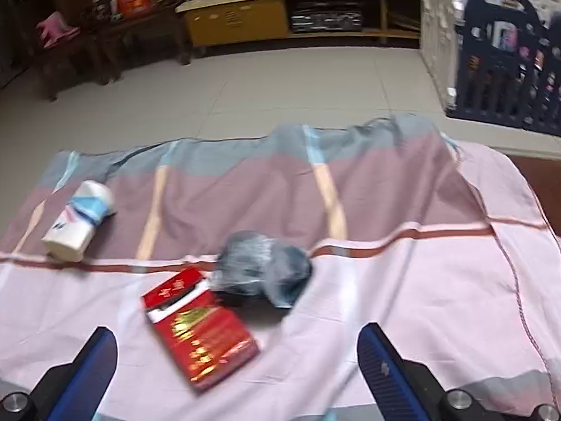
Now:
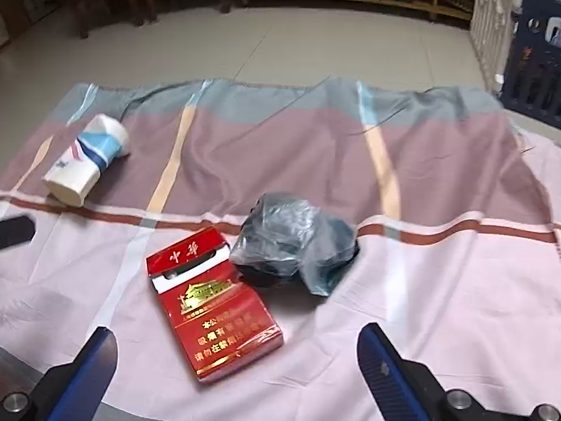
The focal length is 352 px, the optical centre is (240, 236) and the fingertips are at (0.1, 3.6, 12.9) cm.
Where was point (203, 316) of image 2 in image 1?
[192, 336]
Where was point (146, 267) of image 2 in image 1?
[142, 304]
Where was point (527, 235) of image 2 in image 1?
[464, 233]
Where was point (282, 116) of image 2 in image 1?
[242, 166]
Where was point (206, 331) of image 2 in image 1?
[195, 348]
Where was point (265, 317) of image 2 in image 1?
[242, 331]
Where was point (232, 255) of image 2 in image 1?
[210, 285]
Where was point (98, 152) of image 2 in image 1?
[89, 214]
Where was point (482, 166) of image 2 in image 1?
[417, 183]
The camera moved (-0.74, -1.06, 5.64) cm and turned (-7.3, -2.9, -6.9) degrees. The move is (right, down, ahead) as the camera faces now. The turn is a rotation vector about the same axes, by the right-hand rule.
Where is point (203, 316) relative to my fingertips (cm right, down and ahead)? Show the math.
Match in image 1: (192, 336)
Lens distortion: too large to triangulate
Depth by eye ~ 21.0 cm
Right of the camera ~ -2.3 cm
Down from the camera ~ 4.9 cm
From the fingertips = (right, down, depth) - fingertips = (-2.3, 4.9, 21.0) - (0.1, 3.6, 12.9) = (-2.4, 1.3, 8.1) cm
Between the fingers? no
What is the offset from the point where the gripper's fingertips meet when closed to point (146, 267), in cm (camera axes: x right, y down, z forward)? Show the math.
Match in image 1: (142, 304)
Lens distortion: too large to triangulate
Depth by eye ~ 23.7 cm
Right of the camera ~ -6.5 cm
Down from the camera ~ 2.1 cm
From the fingertips = (right, down, depth) - fingertips = (-6.5, 2.1, 23.7) - (0.1, 3.6, 12.9) = (-6.6, -1.5, 10.8) cm
Between the fingers? no
